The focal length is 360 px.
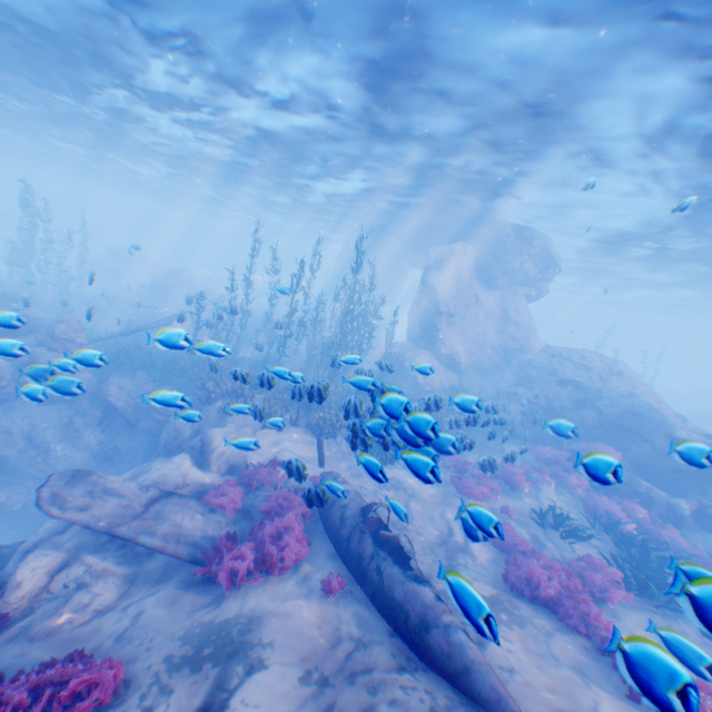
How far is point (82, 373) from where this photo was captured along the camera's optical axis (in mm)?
14766

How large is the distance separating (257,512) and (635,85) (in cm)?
1490

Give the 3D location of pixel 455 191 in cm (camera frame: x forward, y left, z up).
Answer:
(2048, -573, 944)

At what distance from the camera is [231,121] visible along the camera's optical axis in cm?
1772

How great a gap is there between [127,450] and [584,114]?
67.3 feet

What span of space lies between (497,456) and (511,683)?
10.8 metres

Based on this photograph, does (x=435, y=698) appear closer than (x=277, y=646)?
Yes

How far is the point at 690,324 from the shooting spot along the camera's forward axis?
56.1 meters

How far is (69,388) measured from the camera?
685 centimetres

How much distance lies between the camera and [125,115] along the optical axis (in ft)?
66.2

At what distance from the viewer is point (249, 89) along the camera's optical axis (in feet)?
46.5

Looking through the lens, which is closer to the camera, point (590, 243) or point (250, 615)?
point (250, 615)

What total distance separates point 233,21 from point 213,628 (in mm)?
14915

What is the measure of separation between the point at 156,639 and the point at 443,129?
16854 mm

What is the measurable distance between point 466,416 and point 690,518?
1070 cm

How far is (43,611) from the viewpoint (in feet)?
19.7

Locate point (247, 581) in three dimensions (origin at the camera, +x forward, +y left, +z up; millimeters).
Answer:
(6488, 1977, -4106)

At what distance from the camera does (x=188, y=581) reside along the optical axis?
6.72m

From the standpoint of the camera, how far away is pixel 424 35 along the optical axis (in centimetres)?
931

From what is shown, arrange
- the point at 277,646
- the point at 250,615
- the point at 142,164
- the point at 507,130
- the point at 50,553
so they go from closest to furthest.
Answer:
the point at 277,646 → the point at 250,615 → the point at 50,553 → the point at 507,130 → the point at 142,164

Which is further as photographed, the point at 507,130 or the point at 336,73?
the point at 507,130

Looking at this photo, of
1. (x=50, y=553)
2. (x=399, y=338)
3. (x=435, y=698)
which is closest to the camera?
(x=435, y=698)

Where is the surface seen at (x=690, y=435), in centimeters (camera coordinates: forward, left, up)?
(1381, -1297, -309)
